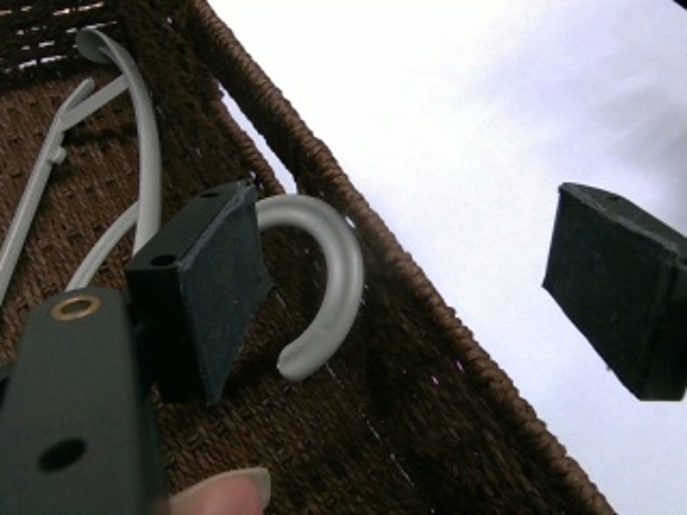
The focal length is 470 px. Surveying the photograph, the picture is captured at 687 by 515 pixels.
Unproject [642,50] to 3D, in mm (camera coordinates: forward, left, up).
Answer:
(447, -304, 210)

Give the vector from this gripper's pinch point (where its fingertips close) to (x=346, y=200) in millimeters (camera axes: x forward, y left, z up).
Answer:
(37, 12, 13)

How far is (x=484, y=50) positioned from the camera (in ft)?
1.31

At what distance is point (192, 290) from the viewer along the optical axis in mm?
80

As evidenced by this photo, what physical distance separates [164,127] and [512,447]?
0.888 ft

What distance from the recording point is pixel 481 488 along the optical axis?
0.486 ft

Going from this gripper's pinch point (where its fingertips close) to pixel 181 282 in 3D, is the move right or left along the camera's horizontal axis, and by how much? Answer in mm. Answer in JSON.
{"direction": "left", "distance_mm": 39}

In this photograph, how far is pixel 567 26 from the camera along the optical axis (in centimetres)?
44.7

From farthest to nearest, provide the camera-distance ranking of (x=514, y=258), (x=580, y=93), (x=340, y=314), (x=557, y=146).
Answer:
(x=580, y=93) > (x=557, y=146) > (x=514, y=258) > (x=340, y=314)

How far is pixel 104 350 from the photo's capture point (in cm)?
6.8

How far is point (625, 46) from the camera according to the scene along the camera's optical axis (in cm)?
44.5

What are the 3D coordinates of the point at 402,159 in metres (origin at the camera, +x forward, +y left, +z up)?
(0.317, -0.041, 0.067)

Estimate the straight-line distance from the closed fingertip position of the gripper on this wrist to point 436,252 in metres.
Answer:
0.18

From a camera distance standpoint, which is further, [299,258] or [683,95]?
[683,95]

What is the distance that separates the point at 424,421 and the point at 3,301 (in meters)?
0.20

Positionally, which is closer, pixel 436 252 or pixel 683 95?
pixel 436 252

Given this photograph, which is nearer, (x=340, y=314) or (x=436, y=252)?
(x=340, y=314)

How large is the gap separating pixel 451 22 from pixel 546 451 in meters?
0.40

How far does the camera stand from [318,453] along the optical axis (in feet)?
0.70

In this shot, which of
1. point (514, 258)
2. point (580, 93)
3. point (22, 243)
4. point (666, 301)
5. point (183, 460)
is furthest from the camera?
point (580, 93)

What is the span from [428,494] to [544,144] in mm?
269

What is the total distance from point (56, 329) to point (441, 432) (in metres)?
0.12

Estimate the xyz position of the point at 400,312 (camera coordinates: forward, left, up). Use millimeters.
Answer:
(144, -18, -17)

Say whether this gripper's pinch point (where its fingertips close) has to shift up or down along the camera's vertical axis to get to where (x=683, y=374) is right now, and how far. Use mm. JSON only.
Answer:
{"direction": "down", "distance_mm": 25}

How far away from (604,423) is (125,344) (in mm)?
254

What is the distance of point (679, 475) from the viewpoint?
0.23 meters

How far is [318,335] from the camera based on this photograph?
0.14m
